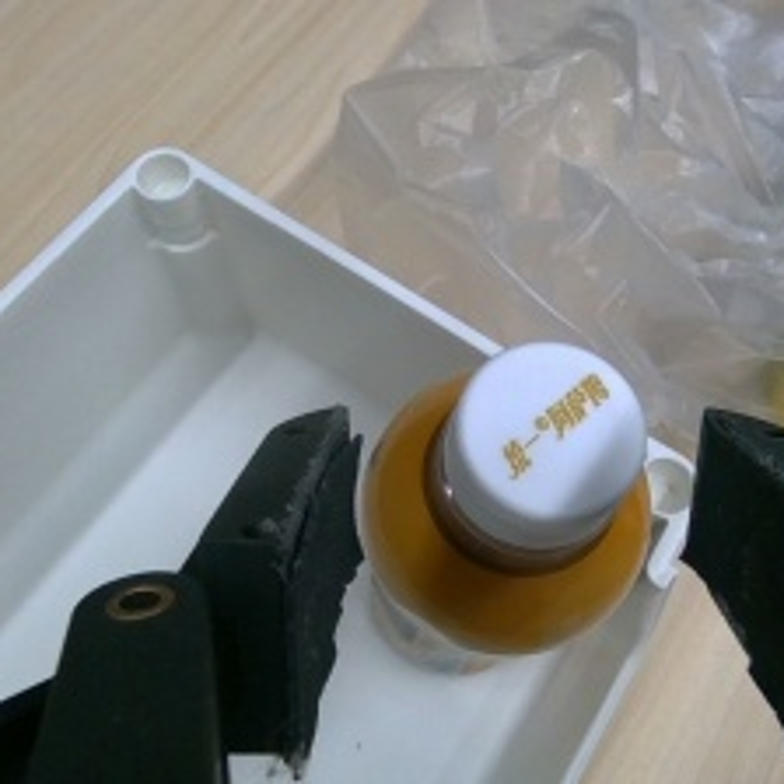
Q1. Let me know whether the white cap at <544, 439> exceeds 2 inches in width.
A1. no

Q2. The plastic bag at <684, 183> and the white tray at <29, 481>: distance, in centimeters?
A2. 23.6 centimeters

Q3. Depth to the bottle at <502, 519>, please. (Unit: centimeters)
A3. 11.4 centimeters

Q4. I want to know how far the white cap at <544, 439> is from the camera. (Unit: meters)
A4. 0.112 meters

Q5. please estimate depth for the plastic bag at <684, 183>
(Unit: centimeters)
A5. 23.9 centimeters

